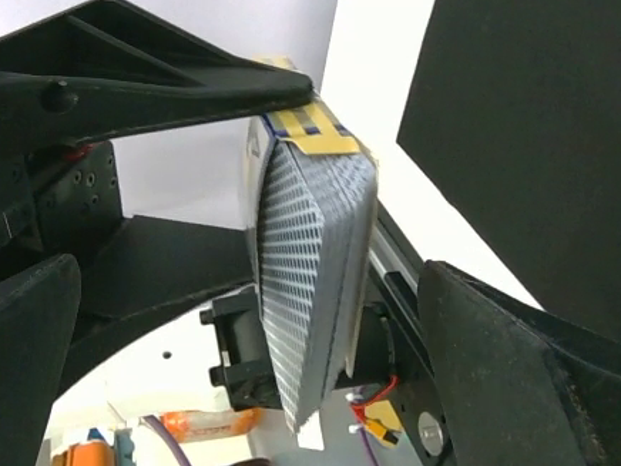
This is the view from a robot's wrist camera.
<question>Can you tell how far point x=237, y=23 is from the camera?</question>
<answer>571 millimetres.</answer>
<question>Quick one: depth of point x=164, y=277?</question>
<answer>206 millimetres.</answer>
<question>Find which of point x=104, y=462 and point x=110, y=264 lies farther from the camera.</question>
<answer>Point x=104, y=462.</answer>
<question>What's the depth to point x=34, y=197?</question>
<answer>179 millimetres.</answer>
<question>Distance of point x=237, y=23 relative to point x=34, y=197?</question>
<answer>444 millimetres.</answer>
